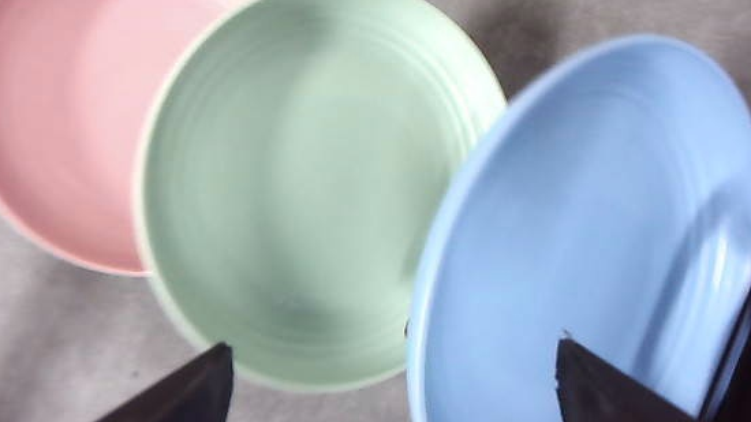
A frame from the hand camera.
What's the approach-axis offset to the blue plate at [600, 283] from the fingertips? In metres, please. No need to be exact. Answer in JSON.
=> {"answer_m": 0.13}
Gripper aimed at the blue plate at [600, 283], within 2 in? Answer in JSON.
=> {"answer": false}
